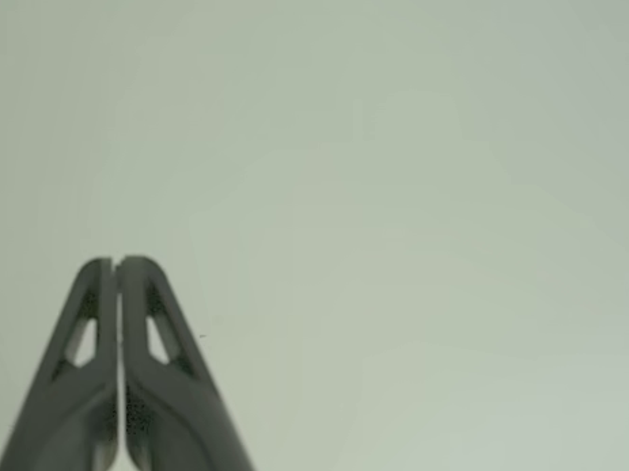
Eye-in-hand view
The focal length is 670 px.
Pixel (394, 136) and pixel (520, 177): distance (m)? Use a full sentence. The actual distance between pixel (394, 136) and pixel (520, 177) is close to 0.145 m.
I need to know which of pixel (332, 140) and pixel (523, 238) is farther from the camera. Use a full sentence. Between pixel (332, 140) and pixel (523, 238), the object deeper in the scene is pixel (523, 238).
Say the depth of pixel (112, 149). Use m. Use a full sentence. The range from the camera to pixel (112, 149) is 0.646 m.
From where the camera sits, does pixel (60, 247) lie nearer than pixel (379, 378)? Yes
Distance from camera to pixel (394, 136): does it exceed 0.3 m? Yes
0.5 m: is pixel (520, 177) farther than that from the camera? Yes
Report the point-to-point distance between pixel (332, 140) and pixel (379, 378). Use m. Use a full sentence. The distance separating pixel (332, 140) and pixel (379, 378) is roughly 0.349 m.
